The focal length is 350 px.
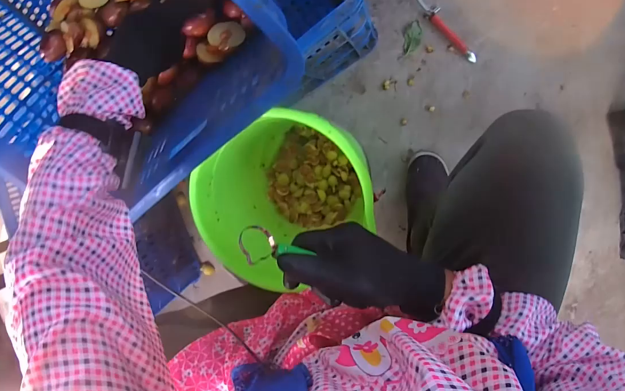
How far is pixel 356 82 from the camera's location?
2.183 feet

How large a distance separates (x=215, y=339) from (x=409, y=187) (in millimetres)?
436

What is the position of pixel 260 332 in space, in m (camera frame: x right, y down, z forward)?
(-0.071, 0.191, 0.461)

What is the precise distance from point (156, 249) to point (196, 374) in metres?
0.40

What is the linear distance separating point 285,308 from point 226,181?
240 millimetres

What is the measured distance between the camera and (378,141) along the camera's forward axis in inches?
26.71

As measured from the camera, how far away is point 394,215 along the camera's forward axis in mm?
704

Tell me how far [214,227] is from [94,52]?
1.216ft

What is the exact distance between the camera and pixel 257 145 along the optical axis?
680mm

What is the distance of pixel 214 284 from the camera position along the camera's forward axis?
0.86 meters

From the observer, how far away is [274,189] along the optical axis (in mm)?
726

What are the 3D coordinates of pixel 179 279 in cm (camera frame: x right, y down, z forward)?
(-31.8, 20.0, 78.3)

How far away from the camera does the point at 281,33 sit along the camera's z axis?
27.7 centimetres

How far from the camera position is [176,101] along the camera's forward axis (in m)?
0.50

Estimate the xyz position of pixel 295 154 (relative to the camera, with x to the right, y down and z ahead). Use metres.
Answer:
(-0.034, -0.083, 0.707)

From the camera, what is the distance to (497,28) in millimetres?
566
